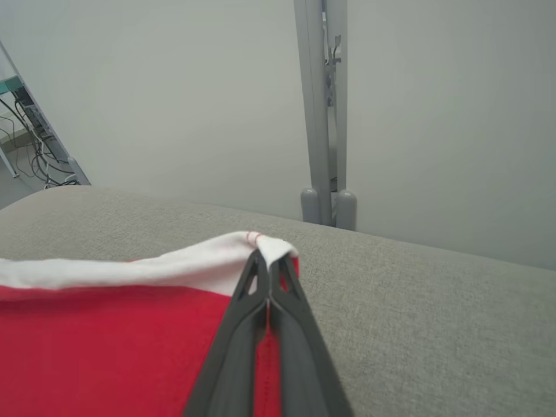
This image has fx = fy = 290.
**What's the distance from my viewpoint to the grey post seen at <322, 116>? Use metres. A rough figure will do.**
Approx. 0.50 metres

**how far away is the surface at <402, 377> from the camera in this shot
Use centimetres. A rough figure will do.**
Approx. 18 centimetres

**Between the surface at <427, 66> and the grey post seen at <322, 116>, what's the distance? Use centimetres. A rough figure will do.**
Approx. 17 centimetres

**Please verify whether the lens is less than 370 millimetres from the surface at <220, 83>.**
No

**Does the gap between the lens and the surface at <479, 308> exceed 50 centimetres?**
No

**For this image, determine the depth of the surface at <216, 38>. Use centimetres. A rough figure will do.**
Approx. 49 centimetres

